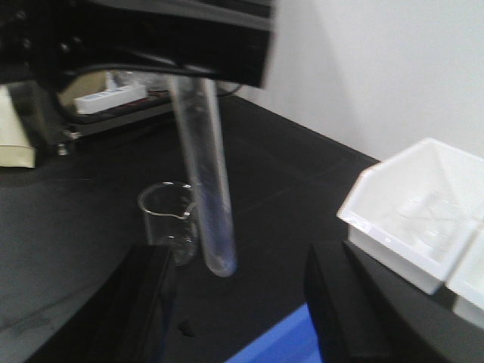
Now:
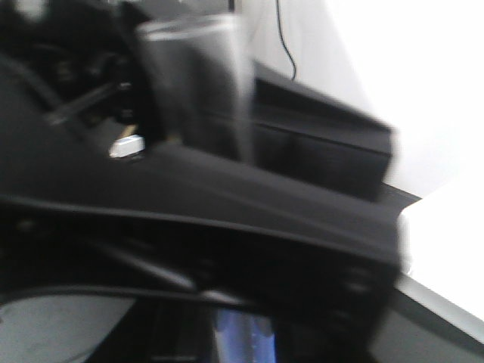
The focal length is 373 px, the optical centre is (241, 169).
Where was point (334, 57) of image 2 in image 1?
[308, 19]
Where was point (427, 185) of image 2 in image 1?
[390, 150]
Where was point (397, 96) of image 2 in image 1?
[367, 62]
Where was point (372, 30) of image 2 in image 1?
out of view
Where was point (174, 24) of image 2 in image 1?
out of view
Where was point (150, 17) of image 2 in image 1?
out of view
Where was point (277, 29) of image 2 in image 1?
out of view
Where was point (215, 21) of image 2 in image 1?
out of view
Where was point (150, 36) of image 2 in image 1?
out of view
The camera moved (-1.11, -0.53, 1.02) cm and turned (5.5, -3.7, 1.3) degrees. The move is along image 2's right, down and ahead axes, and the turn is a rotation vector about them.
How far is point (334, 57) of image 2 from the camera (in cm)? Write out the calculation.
In image 1: (308, 19)
Lens distortion: small
Without the rotation = (308, 19) rotated by (-5.5, 3.7, -1.3) degrees = (328, 56)
Shift in x = 328 − 334 = -6 px, too small to triangulate
Depth ≈ 85.2 cm
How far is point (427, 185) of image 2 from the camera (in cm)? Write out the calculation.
In image 1: (390, 150)
Lens distortion: small
Without the rotation = (390, 150) rotated by (-5.5, 3.7, -1.3) degrees = (419, 182)
Shift in x = 419 − 427 = -8 px, too small to triangulate
Depth ≈ 74.8 cm
